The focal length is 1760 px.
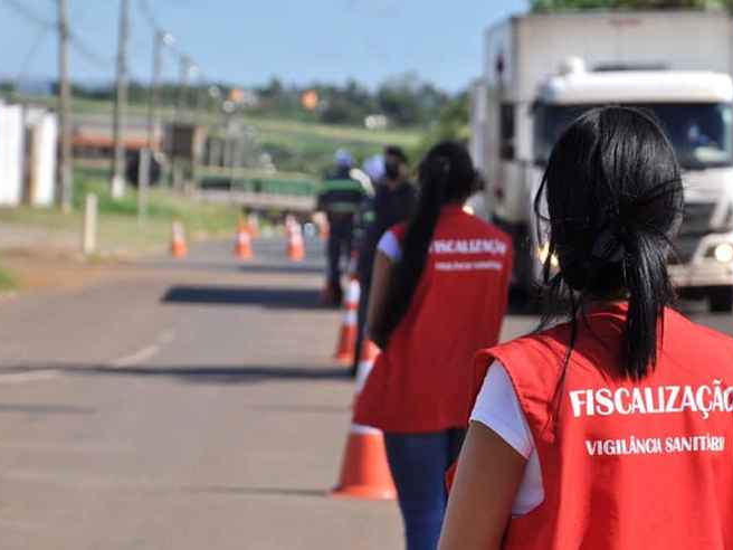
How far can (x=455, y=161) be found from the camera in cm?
599

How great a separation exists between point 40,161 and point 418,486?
55.5 m

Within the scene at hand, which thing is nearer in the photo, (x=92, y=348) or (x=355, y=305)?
(x=355, y=305)

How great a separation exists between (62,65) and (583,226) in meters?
49.7

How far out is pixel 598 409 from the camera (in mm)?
2789

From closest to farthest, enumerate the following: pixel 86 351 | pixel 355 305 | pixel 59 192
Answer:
1. pixel 355 305
2. pixel 86 351
3. pixel 59 192

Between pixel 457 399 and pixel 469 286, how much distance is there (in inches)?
16.2

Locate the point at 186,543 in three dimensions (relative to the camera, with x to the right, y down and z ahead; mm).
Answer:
(-823, 1226, 8059)

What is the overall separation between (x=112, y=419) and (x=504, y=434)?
9623 mm

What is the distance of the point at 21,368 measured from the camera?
1525 centimetres

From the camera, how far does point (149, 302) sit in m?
23.3

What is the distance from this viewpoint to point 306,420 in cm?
1219

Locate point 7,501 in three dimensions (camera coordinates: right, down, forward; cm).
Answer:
(-183, 116, 905)

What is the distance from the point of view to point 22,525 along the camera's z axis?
8.46 m

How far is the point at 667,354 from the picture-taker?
9.51 feet

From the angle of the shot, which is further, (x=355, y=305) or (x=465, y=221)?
(x=355, y=305)

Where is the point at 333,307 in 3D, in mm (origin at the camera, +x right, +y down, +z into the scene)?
(-429, 429, 22960)

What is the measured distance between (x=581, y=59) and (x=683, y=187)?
19.2 m

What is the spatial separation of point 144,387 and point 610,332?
11473mm

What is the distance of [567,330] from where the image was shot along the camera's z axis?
2.87 metres

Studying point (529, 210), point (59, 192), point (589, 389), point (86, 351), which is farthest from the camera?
point (59, 192)

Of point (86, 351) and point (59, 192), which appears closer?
point (86, 351)

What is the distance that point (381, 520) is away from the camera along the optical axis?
8658mm
